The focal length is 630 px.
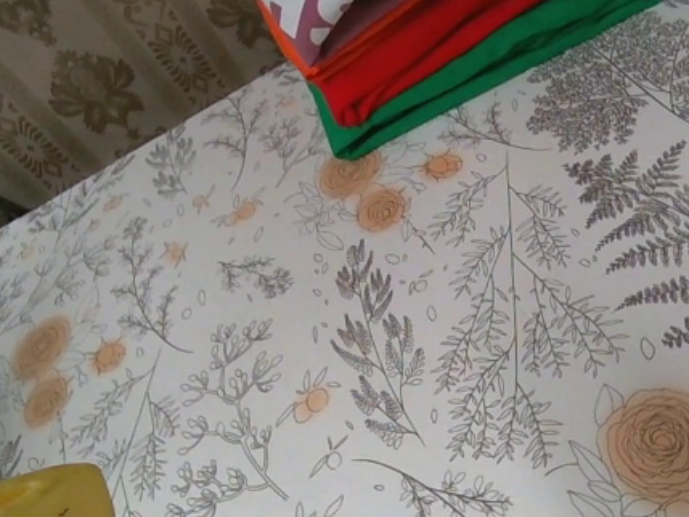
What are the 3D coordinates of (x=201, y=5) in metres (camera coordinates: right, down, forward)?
(-0.108, -0.193, 0.487)

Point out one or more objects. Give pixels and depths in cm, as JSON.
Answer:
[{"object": "floral table", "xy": [509, 349], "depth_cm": 24.5}, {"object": "green t-shirt", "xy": [540, 37], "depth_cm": 33.1}]

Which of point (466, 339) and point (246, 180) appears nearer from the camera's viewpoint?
point (466, 339)

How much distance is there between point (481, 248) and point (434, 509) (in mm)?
115

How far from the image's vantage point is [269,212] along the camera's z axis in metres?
0.361

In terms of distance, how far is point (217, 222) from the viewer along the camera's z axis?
1.231ft

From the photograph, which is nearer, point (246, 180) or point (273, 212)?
point (273, 212)

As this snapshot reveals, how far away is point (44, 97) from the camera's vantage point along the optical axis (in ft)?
1.650

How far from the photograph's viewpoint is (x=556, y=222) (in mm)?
271

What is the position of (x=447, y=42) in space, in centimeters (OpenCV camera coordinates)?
(5.5, -11.5, 32.9)

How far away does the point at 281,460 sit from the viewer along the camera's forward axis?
26.3cm

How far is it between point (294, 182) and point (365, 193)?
0.168 feet

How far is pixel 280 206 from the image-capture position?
1.182 feet

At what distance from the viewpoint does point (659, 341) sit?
220mm

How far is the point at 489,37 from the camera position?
1.078 ft

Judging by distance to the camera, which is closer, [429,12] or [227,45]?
[429,12]

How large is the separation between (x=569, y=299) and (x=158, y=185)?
28.6cm

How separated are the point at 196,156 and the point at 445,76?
18.1 cm
